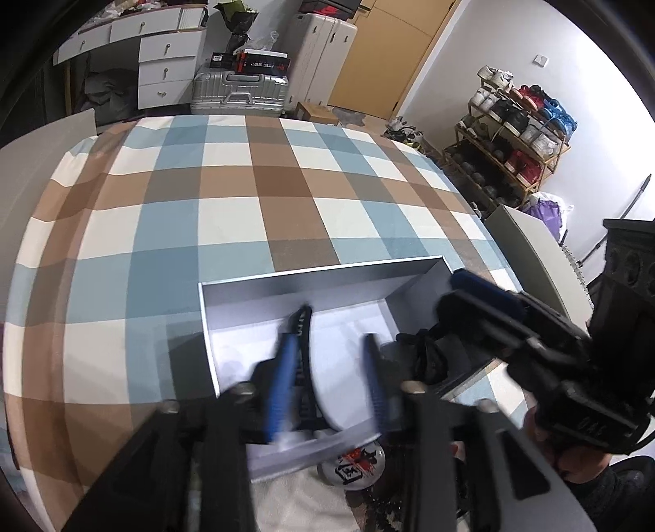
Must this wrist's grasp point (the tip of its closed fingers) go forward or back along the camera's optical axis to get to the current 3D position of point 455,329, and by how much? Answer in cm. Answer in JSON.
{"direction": "back", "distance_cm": 2.9}

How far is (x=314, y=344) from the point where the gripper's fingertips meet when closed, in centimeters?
5.4

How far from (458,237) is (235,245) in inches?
12.50

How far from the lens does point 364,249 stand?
0.846 ft

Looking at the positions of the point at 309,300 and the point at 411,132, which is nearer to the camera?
the point at 309,300

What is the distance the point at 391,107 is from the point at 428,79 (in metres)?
0.47

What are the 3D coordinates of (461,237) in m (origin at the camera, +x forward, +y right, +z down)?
(0.352, 0.209, -0.066)

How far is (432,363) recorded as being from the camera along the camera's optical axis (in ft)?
0.56

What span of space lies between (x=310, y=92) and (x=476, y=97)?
100.1cm

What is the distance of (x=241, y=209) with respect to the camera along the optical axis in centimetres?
23.3

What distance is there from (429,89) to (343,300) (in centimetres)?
236.2

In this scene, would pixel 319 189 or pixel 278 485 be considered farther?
pixel 319 189

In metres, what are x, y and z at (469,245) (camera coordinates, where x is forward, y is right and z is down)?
(0.349, 0.222, -0.054)

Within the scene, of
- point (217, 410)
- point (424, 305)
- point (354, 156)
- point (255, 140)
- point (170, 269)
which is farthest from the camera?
point (354, 156)

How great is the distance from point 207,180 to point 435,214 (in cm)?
32.4

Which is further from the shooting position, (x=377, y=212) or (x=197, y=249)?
(x=377, y=212)

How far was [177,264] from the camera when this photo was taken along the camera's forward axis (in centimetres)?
17.8

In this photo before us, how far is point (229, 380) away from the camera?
0.15m

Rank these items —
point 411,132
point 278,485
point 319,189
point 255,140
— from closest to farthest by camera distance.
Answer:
1. point 278,485
2. point 319,189
3. point 255,140
4. point 411,132

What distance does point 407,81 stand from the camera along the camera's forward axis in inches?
64.49

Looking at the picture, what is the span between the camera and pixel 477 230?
393 mm

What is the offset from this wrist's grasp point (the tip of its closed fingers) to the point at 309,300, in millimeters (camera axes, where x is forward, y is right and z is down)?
(40, -13, -21)

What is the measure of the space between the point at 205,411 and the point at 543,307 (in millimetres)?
206

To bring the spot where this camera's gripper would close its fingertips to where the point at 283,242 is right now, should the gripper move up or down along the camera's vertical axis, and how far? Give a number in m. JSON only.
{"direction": "up", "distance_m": 0.070}

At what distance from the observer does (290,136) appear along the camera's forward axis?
13.86 inches

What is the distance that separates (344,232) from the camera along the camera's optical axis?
262 mm

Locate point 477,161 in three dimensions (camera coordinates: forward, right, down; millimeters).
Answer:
(1271, 951, -752)
